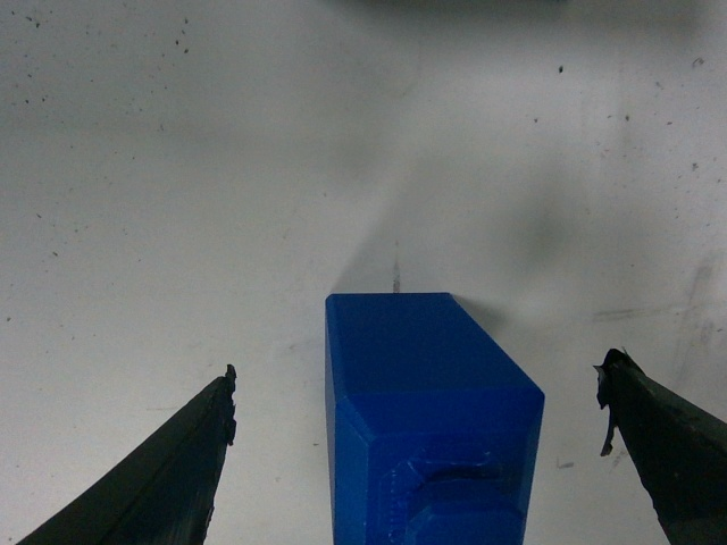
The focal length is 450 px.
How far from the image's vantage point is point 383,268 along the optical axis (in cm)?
15.4

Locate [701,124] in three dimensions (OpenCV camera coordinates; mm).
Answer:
(118, -54, 156)

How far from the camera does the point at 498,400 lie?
92 millimetres

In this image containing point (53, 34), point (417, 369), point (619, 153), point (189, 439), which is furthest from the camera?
point (619, 153)

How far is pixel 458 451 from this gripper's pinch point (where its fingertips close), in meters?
0.020

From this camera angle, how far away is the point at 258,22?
13.1 centimetres

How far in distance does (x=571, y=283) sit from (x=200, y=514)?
0.461 feet

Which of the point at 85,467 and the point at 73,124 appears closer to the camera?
the point at 73,124

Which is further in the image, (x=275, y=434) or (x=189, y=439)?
(x=275, y=434)

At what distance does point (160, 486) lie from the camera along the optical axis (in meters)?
0.071

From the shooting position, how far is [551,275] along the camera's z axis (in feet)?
0.535

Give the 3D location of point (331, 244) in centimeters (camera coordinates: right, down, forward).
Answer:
(-1.1, -1.1, 14.9)

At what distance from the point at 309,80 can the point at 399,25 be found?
3.1 cm

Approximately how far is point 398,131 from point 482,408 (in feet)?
0.297

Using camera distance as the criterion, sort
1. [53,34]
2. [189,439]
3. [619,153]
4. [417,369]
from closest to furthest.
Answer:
1. [189,439]
2. [417,369]
3. [53,34]
4. [619,153]

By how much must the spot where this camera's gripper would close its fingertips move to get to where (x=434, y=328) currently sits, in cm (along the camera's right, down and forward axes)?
(1.2, -0.8, 2.5)

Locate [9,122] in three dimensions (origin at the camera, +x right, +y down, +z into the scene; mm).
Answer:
(-102, -45, 130)

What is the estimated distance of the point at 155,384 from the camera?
154 millimetres

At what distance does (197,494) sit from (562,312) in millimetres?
137

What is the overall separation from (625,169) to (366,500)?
14.0 cm

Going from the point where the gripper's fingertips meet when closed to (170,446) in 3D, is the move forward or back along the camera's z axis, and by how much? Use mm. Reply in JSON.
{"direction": "back", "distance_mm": 24}

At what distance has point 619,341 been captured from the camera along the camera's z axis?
0.572 ft

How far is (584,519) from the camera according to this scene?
0.636ft

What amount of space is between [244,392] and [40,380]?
67 mm

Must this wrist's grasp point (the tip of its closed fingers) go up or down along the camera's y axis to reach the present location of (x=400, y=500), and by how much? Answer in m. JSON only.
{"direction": "down", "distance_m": 0.021}

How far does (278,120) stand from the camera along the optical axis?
0.452 feet

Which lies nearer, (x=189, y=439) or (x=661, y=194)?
(x=189, y=439)
